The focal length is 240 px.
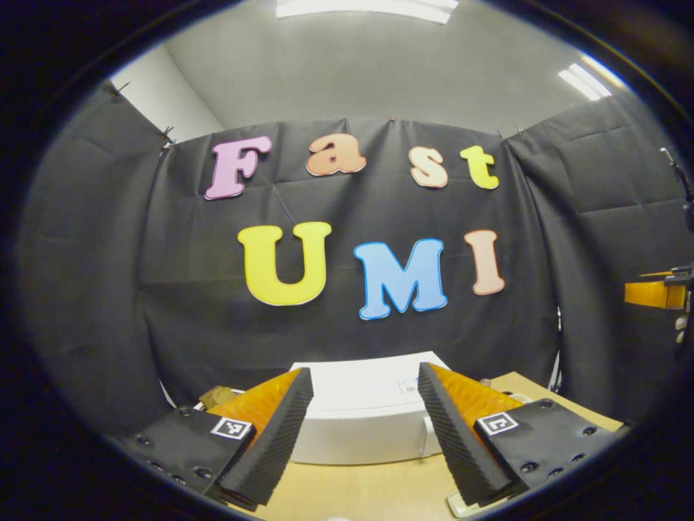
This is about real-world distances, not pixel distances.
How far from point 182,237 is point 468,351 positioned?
4.414 ft

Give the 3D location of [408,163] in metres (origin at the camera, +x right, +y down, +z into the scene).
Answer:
(0.289, -0.525, 0.985)

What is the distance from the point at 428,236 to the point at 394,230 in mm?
156

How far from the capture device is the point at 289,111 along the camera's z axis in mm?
1776

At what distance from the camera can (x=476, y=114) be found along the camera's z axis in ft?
4.77

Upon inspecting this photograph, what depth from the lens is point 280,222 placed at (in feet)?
2.86

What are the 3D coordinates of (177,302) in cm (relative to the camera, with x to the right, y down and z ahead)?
(-68.0, 18.6, 72.5)

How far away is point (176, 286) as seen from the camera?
0.74m

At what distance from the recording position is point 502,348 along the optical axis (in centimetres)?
83.7

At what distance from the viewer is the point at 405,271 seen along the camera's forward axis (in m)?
0.90

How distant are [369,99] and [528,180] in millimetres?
1563

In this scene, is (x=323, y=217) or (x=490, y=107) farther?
(x=490, y=107)

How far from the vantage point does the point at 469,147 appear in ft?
3.48

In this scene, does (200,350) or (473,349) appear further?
(473,349)

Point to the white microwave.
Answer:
(361, 427)

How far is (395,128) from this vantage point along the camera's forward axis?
1.03 metres

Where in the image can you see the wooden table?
(369, 492)

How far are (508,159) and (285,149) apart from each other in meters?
1.32

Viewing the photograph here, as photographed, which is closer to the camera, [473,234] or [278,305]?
[278,305]
